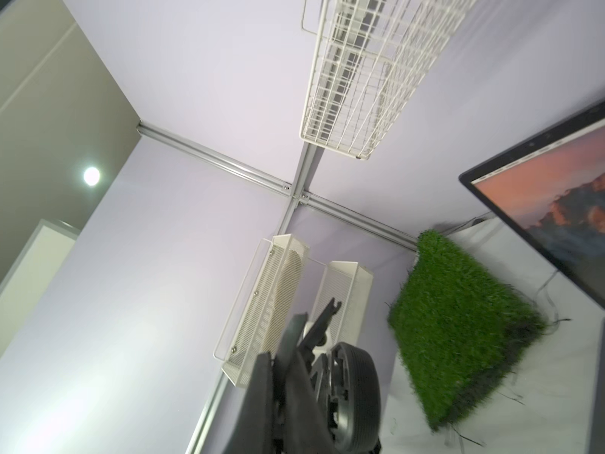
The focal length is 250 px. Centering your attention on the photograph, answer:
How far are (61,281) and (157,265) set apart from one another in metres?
0.262

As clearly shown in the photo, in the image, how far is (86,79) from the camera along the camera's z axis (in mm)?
1475

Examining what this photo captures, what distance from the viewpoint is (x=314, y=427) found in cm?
6.3

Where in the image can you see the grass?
(467,322)

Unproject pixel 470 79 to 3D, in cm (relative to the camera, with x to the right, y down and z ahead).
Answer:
(22.3, -18.5, 36.3)

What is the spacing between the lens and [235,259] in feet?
2.402

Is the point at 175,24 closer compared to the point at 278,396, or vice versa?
the point at 278,396

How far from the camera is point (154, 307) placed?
0.669 m

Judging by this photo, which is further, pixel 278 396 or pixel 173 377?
pixel 173 377

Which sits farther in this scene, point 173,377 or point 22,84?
point 22,84

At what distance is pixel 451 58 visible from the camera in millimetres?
348

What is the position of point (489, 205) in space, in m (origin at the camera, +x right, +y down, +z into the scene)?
(0.214, -0.024, 0.319)

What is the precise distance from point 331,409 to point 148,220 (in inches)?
29.36

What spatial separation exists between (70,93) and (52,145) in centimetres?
31.8

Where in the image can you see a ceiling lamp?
[91, 174]

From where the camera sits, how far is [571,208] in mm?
257

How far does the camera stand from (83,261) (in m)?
0.667

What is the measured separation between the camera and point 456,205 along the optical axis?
608 mm

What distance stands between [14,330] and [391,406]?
45.63 inches
